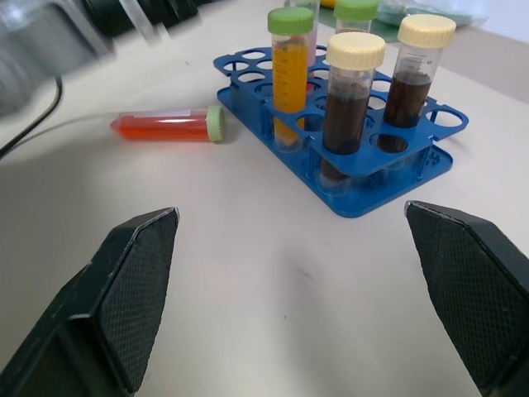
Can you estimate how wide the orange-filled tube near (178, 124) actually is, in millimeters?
29 millimeters.
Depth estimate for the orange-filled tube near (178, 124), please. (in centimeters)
32.2 centimeters.
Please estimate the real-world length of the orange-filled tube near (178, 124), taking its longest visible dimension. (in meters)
0.112 meters.
